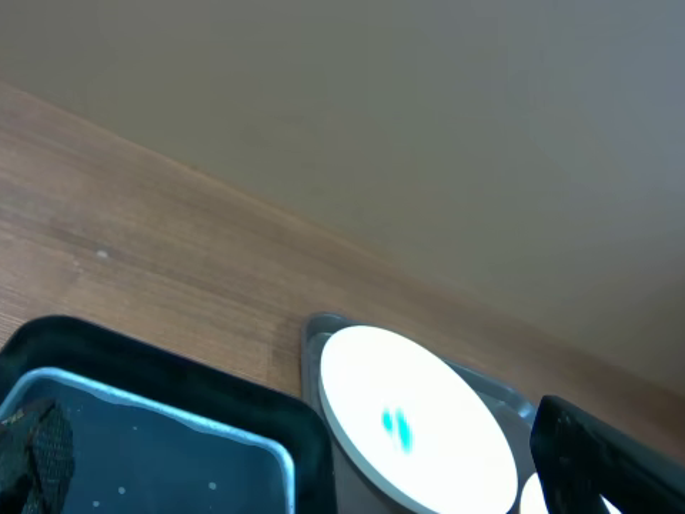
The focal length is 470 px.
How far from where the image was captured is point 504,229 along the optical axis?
67.6cm

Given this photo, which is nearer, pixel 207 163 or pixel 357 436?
pixel 357 436

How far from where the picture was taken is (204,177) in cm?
57.4

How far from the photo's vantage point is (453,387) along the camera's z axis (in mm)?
461

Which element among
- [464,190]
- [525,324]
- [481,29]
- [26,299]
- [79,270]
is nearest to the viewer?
[26,299]

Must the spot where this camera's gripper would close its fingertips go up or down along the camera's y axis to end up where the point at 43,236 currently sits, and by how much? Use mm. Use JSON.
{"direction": "up", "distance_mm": 50}

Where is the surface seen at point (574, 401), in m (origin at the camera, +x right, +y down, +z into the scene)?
(0.296, 0.186, 0.619)

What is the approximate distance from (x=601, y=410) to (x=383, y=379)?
1.281 ft

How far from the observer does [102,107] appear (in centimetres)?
53.4

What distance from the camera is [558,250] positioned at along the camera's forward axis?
2.305 ft

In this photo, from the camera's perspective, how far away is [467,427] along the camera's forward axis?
1.413 ft

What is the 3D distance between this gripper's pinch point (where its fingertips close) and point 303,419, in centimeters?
20.7

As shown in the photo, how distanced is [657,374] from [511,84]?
0.610 meters

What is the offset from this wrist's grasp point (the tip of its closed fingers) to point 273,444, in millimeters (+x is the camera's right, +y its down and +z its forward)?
(-36, 87, 200)

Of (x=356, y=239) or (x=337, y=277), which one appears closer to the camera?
(x=337, y=277)

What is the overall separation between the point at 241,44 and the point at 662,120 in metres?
0.526

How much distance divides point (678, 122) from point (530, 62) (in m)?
0.216

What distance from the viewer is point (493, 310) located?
732 mm

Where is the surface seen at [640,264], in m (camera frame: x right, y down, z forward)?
(0.441, 0.012, 0.727)

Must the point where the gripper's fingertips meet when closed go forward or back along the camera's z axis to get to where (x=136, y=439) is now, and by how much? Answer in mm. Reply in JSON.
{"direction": "forward", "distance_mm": 156}

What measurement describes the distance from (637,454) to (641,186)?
0.697 metres

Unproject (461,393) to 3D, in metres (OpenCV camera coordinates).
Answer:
(0.114, 0.132, 0.460)

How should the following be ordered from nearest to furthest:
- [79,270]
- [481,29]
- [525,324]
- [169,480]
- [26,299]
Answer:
[169,480] < [26,299] < [79,270] < [481,29] < [525,324]

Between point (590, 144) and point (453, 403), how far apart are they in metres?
0.393

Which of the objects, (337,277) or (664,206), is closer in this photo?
(337,277)

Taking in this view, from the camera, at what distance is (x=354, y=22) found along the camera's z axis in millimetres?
517

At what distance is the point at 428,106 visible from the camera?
0.575 metres
